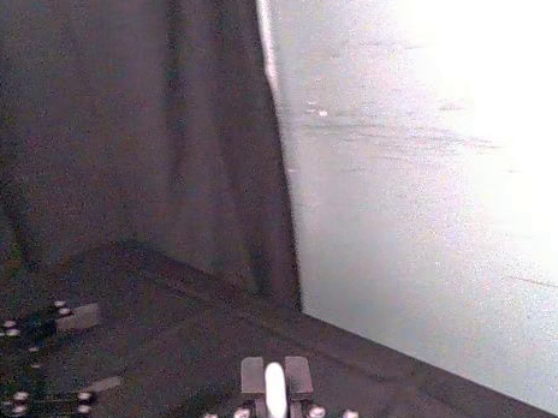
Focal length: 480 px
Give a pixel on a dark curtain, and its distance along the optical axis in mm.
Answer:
<76, 85>, 727 millimetres
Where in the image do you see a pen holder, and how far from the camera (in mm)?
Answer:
I can't spot any pen holder.
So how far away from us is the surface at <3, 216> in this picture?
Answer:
711 millimetres from the camera.
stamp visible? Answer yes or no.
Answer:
no
